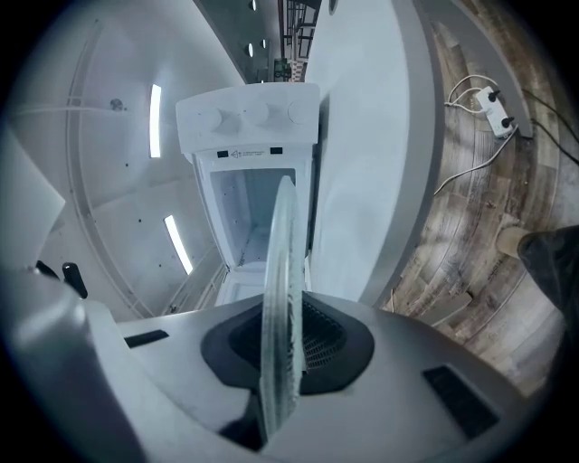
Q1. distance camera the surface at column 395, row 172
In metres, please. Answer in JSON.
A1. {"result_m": 0.065}

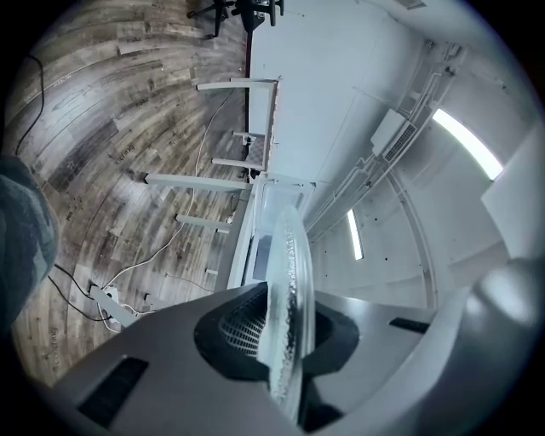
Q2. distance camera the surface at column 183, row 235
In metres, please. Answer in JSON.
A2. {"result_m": 1.164}

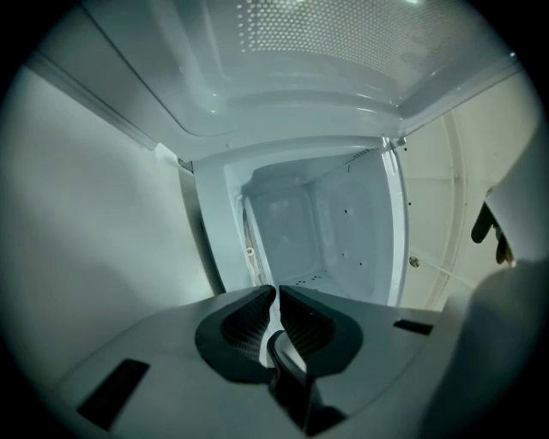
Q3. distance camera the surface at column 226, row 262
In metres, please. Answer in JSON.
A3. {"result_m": 0.110}

